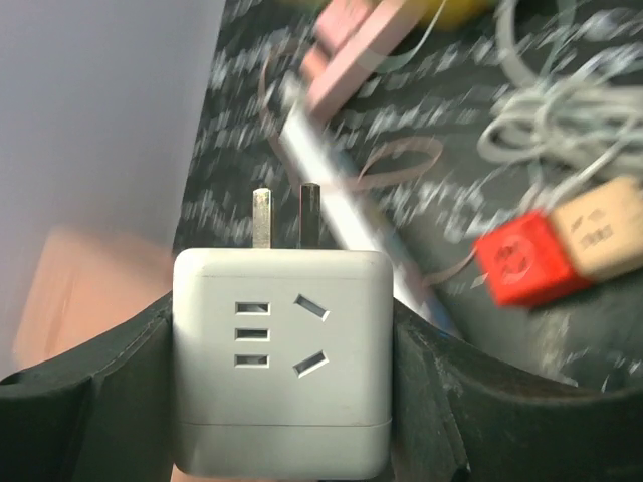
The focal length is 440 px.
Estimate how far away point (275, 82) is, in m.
0.676
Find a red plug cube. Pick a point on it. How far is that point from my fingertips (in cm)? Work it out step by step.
Where the fingertips would meet: pixel (282, 296), depth ≈ 14.9 cm
Red plug cube: pixel (523, 260), depth ≈ 33.4 cm
Forward = object depth - fingertip depth = 33.4 - 14.9 = 18.5 cm
Right of the fingertips ≈ 18.4 cm
Down from the fingertips ≈ -0.6 cm
Straight-line distance = √(forward² + right² + down²) = √(18.5² + 18.4² + (-0.6)²) = 26.1 cm
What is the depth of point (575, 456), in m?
0.049
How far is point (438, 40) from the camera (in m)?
0.501
